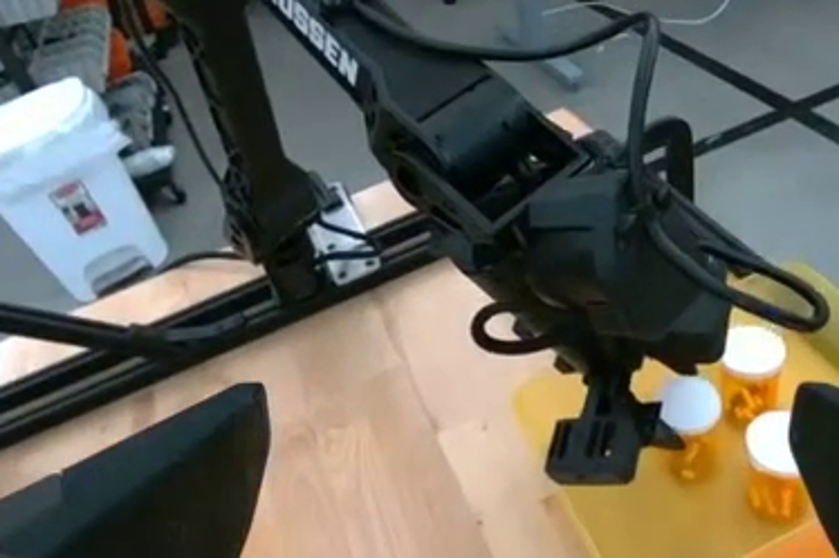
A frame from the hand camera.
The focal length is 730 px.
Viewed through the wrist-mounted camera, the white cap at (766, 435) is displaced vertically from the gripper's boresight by 0.189 meters down.
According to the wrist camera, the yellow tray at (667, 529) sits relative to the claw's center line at 0.271 meters down.
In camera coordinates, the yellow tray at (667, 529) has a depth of 0.489 meters.
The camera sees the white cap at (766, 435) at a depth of 0.448 meters.
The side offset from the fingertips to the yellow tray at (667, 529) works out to 0.130 meters right.
